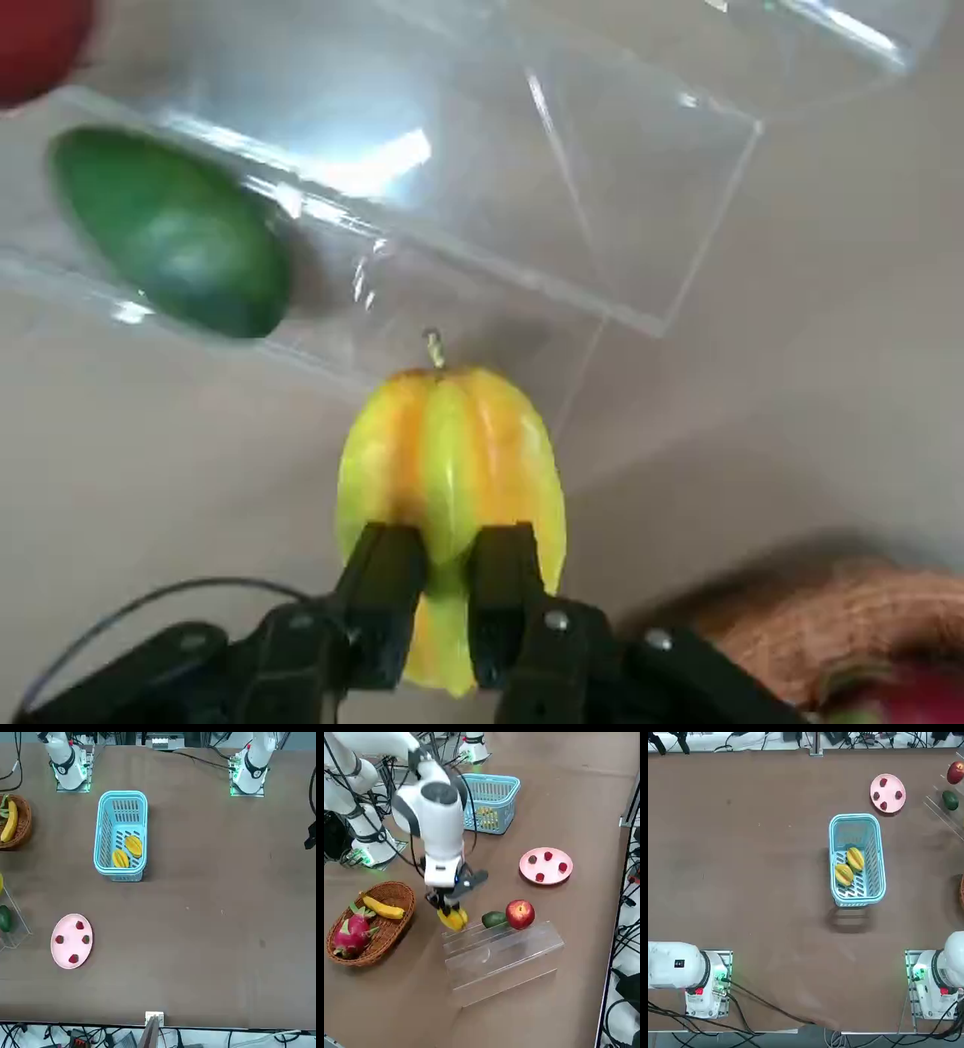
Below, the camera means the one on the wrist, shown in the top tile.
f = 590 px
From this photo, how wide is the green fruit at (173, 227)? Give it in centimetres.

5.3 centimetres

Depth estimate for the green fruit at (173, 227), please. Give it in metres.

0.192 metres

